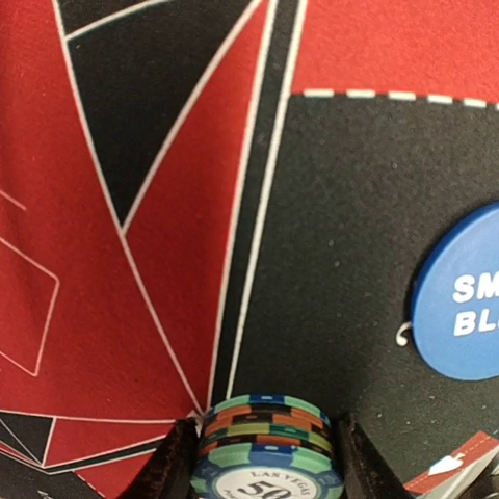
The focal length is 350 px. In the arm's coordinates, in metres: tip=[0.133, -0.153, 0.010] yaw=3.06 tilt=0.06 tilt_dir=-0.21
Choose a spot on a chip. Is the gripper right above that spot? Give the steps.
Chip: pixel (243, 470)
Going straight down, the gripper lands at: (266, 438)
Gap right in the picture: about -0.004 m
Gap up in the picture: about 0.010 m, after correcting for the viewing angle (in raw pixels, the point is below the landing spot)
Picture right, in the arm's axes = (cos(yaw), sin(yaw)) = (cos(3.06), sin(3.06)) = (-0.997, 0.082)
Picture up, in the arm's axes = (-sin(yaw), cos(yaw)) = (-0.082, -0.997)
Move = gap right * picture right + gap up * picture up = -0.004 * (-0.997, 0.082) + 0.010 * (-0.082, -0.997) = (0.003, -0.010) m
New position = tip + move = (0.133, -0.153) + (0.003, -0.010) = (0.136, -0.163) m
Length of the move = sqrt(0.003^2 + (-0.010)^2) = 0.010 m
Lined up (within 0.02 m)? 0.010 < 0.02, so yes
